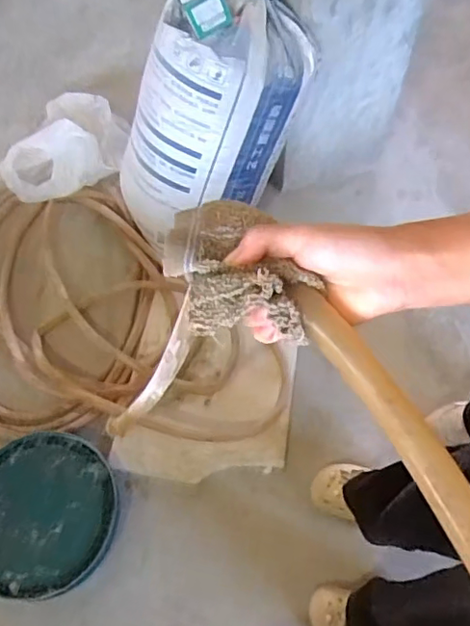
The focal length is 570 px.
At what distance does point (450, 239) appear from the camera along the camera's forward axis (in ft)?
1.072

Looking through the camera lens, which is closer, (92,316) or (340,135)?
(92,316)

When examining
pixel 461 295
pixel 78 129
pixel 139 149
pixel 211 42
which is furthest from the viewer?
pixel 78 129

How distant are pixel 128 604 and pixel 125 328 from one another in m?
0.582

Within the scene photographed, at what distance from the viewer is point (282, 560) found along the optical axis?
3.765 ft

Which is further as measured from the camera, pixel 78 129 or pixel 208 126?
pixel 78 129

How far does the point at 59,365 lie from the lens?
1332 millimetres

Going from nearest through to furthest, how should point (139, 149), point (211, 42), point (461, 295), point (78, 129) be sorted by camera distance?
point (461, 295)
point (211, 42)
point (139, 149)
point (78, 129)

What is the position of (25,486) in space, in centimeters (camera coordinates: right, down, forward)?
(-41.2, 34.1, 113.9)

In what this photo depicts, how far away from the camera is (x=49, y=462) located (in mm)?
1161

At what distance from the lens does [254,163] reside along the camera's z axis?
1261 mm

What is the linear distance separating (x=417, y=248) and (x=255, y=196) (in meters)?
1.078

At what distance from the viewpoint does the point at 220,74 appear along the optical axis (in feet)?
3.510

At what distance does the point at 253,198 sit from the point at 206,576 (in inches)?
32.58

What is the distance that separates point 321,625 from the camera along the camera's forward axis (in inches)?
40.80

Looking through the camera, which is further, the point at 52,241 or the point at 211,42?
the point at 52,241

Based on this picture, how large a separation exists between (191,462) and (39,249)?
0.693m

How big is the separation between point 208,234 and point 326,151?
131.0 centimetres

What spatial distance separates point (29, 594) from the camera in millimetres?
1064

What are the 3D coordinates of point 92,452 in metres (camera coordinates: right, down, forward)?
(-0.291, 0.284, 1.182)

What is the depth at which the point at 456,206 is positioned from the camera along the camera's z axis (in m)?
1.660

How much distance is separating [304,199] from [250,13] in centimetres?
62.8

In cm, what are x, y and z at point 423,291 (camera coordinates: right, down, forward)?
(11.1, -1.3, 33.6)
